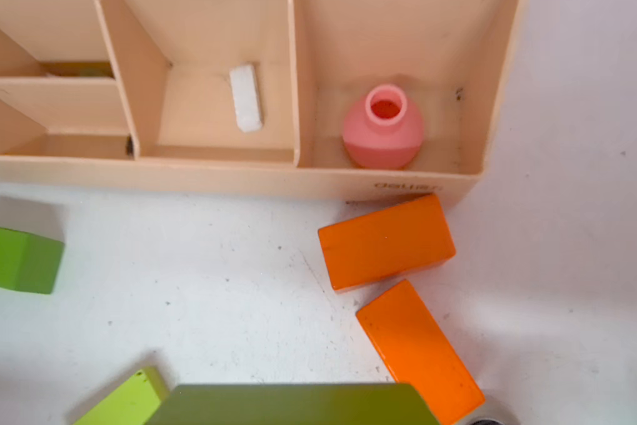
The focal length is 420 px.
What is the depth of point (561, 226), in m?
0.216
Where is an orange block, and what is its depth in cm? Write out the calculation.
Pixel: (409, 341)
Endpoints: (392, 376), (447, 340)
Size in pixels = sqrt((447 - 392)^2 + (376 - 340)^2) = 66 px
Physical size: about 2.8 cm
Distance from the camera = focal length * physical size / size in pixels = 420 * 2.8 / 66 = 17.8 cm
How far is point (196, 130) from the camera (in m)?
0.217
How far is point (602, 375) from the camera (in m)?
0.201
